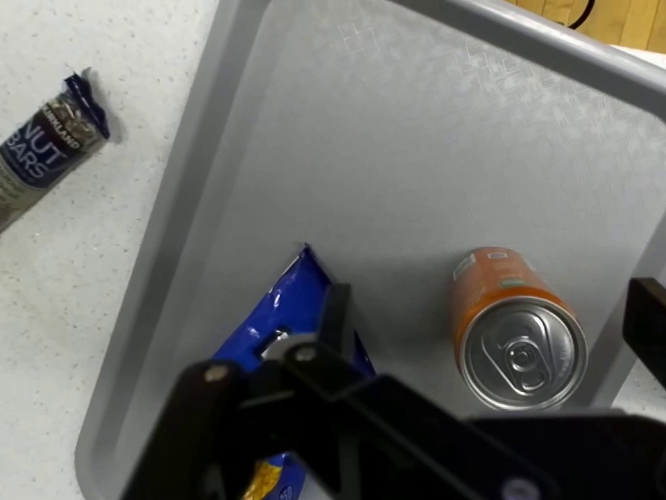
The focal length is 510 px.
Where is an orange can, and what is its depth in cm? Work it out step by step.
Pixel: (520, 346)
Edges: (453, 330), (579, 325)
Apparent size = sqrt((579 - 453)^2 + (330 - 325)^2) = 126 px
Actual size: about 5.3 cm
Distance = focal length * actual size / apparent size = 510 * 5.3 / 126 = 21.5 cm
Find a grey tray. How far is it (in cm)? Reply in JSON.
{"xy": [400, 141], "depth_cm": 30.6}
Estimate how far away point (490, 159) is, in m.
0.304
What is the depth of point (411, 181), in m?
0.309
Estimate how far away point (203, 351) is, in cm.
34.1
